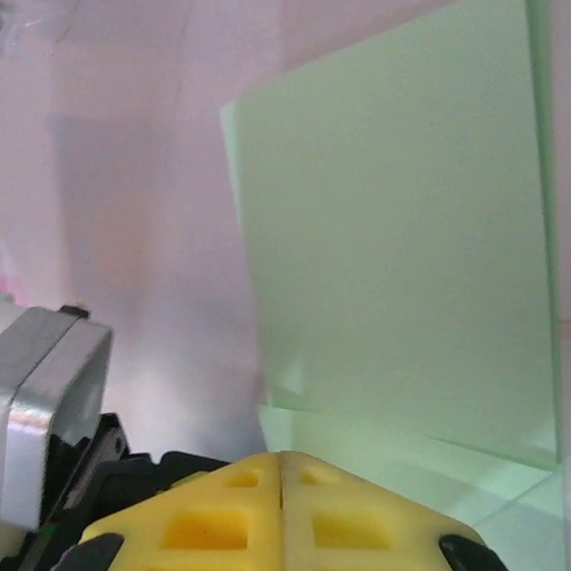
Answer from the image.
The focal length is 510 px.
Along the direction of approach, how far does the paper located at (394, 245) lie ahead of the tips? 54 millimetres
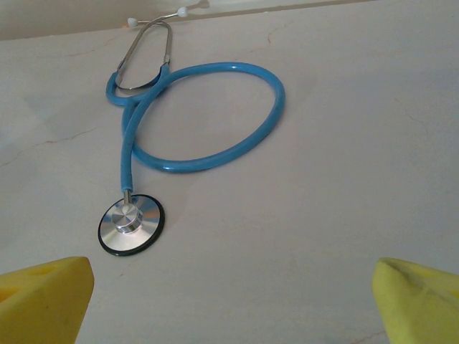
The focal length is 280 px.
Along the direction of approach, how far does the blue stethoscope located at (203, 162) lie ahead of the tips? 123 millimetres
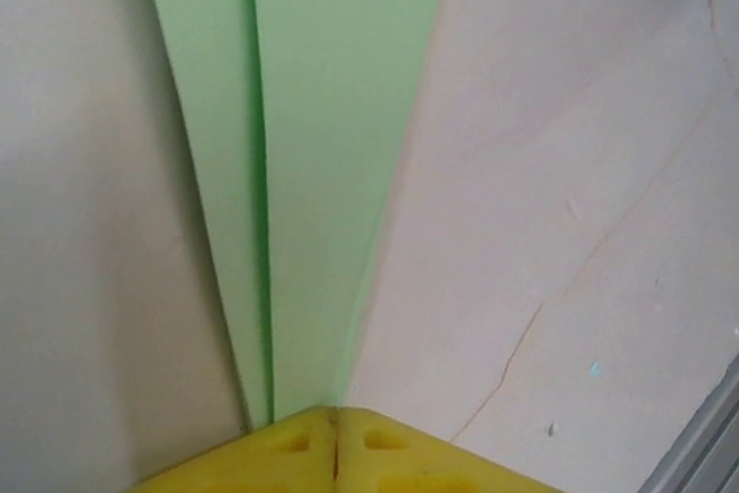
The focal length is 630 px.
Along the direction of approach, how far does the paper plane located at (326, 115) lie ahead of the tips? 11 millimetres
